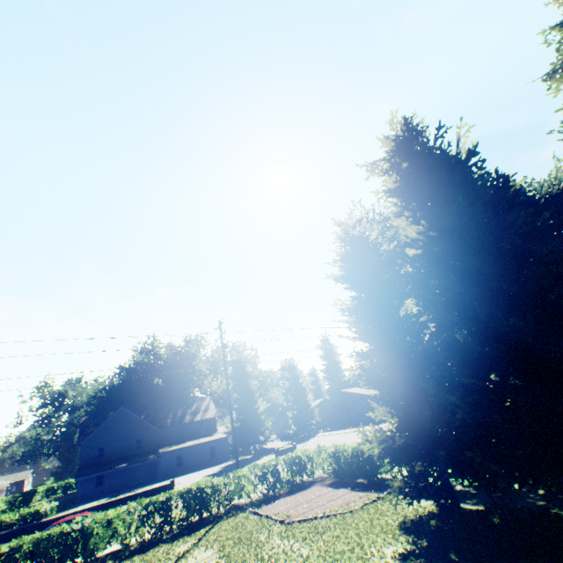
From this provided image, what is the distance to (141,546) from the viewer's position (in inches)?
527

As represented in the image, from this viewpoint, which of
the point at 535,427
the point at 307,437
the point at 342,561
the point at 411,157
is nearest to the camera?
the point at 535,427

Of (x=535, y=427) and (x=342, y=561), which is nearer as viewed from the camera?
(x=535, y=427)

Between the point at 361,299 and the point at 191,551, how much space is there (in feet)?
40.0

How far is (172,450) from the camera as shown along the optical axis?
41.7 meters

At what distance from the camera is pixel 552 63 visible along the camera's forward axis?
7773mm

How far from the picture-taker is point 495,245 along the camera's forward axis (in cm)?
820

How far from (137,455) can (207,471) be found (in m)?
13.1

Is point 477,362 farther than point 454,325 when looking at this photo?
No

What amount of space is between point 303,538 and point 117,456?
44.6m

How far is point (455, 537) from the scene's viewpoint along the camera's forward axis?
779cm

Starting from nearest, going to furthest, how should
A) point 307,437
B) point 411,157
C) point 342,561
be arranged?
point 342,561 → point 411,157 → point 307,437

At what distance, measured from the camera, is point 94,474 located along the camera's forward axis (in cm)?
3662

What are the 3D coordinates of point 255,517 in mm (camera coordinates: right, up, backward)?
(-1269, -11550, -13766)

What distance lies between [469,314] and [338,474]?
1440 centimetres

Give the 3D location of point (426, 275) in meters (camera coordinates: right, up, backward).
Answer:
(5.35, 0.21, -10.41)

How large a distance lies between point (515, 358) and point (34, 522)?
115 feet

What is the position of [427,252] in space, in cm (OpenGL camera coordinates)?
(461, 93, -887)

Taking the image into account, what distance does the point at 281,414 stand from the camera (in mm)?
78938

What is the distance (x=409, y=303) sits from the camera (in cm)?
1270

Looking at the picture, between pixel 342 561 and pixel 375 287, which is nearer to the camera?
pixel 342 561

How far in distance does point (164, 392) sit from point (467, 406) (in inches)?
2331

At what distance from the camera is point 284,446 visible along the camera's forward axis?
3706cm
